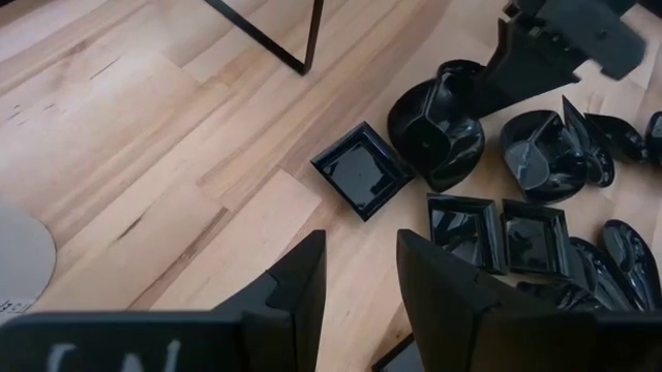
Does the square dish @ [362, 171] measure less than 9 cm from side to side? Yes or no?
Yes.
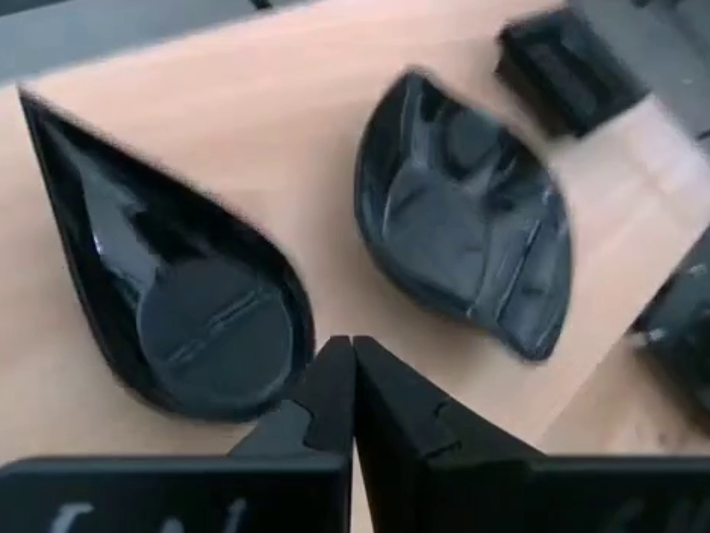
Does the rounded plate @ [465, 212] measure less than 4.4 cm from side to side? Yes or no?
No.
